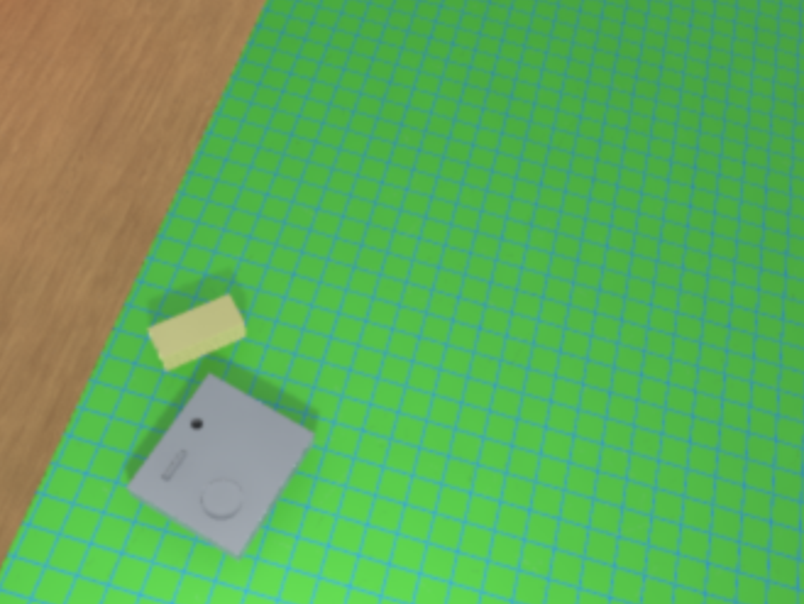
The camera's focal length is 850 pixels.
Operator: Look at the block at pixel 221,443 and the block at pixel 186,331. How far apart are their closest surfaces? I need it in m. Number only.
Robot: 0.037
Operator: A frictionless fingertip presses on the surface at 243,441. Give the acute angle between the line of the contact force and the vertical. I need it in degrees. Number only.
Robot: 0
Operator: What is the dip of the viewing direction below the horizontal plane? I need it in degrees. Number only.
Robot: 61
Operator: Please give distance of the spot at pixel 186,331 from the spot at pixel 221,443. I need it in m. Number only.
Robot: 0.135
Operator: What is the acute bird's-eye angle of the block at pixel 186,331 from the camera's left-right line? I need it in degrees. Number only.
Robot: 30
